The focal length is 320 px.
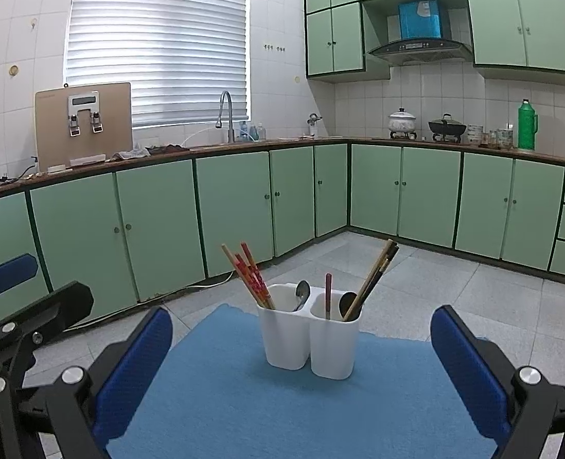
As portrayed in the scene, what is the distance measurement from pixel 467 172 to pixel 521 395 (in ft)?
7.000

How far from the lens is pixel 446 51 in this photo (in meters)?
1.785

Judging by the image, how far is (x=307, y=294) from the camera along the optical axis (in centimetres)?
46.8

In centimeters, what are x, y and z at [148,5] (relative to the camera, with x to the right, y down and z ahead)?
(-94.0, -149.9, 160.4)

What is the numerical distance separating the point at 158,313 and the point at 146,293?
1.609 m

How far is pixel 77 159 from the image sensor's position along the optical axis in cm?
132.8

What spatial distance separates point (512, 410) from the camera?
2.33 inches

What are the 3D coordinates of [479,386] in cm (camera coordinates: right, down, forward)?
(6.0, 4.9, 7.5)

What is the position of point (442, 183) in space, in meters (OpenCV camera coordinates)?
(1.102, -0.313, 1.968)

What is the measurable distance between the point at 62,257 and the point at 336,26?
2642mm

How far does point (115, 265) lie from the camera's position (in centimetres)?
139.0

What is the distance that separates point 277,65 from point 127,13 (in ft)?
4.487

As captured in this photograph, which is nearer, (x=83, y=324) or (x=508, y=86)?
(x=83, y=324)

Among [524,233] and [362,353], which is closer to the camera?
[362,353]

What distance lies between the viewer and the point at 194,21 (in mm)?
1872

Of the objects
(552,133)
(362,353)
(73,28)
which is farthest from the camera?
(552,133)

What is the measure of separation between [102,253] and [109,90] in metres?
0.837

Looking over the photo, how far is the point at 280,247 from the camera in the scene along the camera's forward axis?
6.953 ft

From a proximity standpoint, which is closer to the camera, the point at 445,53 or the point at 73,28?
the point at 73,28

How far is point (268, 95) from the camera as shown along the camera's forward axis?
8.139 feet

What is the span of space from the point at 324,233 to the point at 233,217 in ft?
2.931

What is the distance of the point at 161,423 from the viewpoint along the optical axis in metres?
0.362

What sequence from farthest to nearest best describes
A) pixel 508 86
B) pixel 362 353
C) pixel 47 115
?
1. pixel 508 86
2. pixel 47 115
3. pixel 362 353
